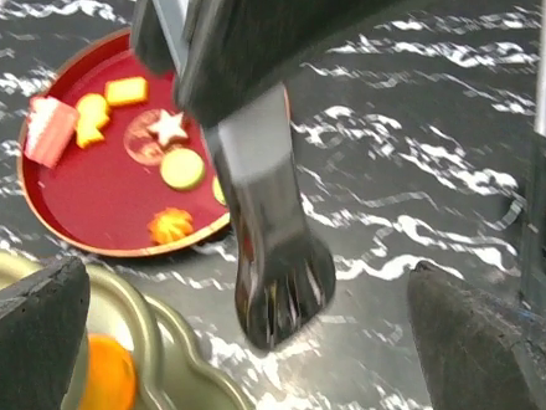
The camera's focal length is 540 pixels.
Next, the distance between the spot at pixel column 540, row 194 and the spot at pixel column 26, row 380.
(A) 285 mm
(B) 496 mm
(B)
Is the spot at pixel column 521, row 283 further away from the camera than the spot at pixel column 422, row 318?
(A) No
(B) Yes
(B)
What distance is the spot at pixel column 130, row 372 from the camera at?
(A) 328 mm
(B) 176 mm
(A)
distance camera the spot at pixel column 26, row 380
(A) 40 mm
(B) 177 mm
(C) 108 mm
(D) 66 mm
(C)
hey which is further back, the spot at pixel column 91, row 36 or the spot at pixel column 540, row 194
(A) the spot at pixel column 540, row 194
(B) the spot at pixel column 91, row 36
(B)
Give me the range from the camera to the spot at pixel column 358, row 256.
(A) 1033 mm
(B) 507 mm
(B)
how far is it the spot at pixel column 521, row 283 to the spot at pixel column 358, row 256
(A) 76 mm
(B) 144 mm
(B)
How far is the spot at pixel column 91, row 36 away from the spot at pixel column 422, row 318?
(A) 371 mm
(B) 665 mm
(B)
